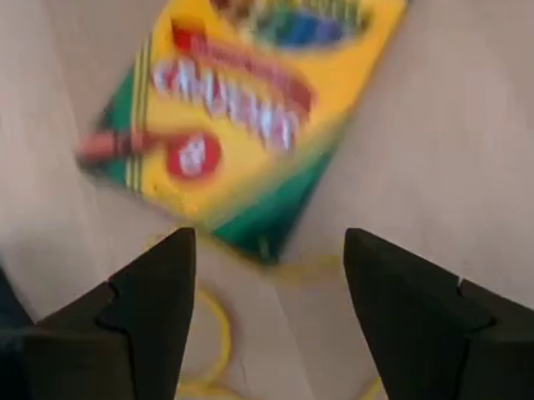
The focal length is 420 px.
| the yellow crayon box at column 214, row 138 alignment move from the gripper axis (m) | 0.02 left and 0.02 up |
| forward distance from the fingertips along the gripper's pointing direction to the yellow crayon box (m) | 0.03 |
